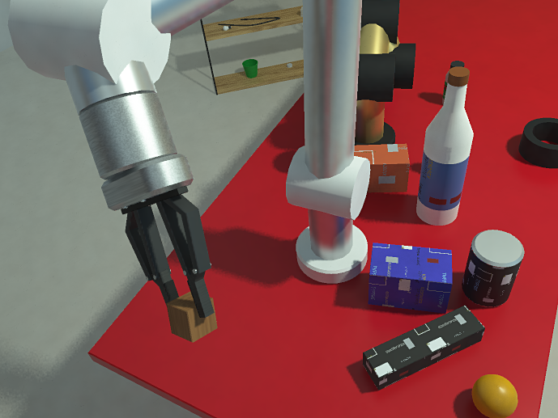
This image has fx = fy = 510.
**What's the camera's distance to the bottle located at (445, 154) in millimeters? Return JSON.**
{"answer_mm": 839}

**Tell me the distance from the viewpoint to the box located at (422, 347). Use millimeters. Return JSON.**
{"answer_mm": 744}

**Of the surface at (450, 18) and the can located at (491, 268), which one is farther from the camera? Return JSON.**
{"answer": "surface at (450, 18)"}

